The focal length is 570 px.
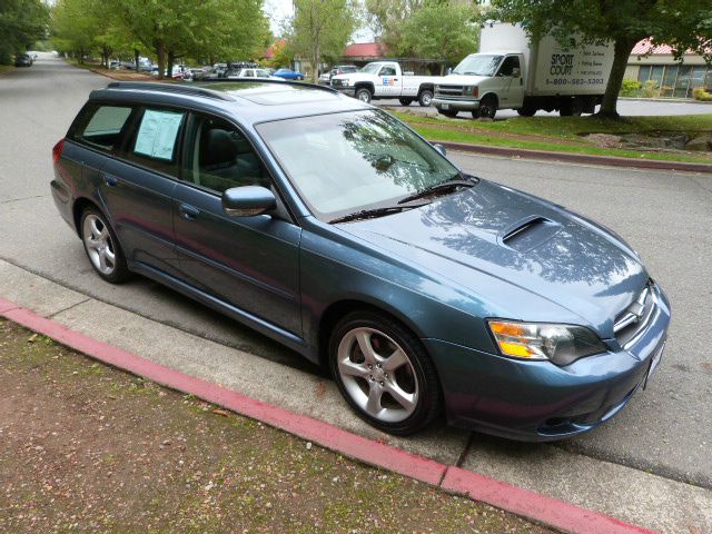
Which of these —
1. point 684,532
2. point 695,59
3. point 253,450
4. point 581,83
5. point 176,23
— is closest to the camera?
point 684,532

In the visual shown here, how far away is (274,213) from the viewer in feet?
10.6

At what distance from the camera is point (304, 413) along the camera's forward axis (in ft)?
10.5

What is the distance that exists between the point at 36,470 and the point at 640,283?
10.6 ft

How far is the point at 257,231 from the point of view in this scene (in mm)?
3289

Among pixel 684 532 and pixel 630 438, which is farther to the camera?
pixel 630 438

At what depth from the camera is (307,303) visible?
3.12 meters

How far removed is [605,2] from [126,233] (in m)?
14.7

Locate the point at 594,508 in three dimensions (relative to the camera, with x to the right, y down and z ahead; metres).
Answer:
(1.06, 1.08, 2.53)

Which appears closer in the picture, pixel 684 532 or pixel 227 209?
pixel 684 532

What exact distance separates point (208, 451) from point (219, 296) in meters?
1.18

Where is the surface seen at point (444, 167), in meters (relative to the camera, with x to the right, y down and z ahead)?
(0.64, -0.72, 4.10)

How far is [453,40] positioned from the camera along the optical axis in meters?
50.9

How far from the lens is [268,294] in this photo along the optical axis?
336 centimetres

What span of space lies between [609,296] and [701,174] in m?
8.95

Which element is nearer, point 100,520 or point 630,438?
point 100,520

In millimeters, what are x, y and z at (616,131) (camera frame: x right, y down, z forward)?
(7586, -3930, 16484)

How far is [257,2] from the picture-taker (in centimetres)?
3584

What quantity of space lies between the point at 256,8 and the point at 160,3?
24.9ft

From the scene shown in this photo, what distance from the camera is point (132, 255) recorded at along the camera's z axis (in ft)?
14.7

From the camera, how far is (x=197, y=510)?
8.20ft

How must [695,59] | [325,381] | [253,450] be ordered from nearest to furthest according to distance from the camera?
[253,450]
[325,381]
[695,59]

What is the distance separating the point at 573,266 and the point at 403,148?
5.22 ft
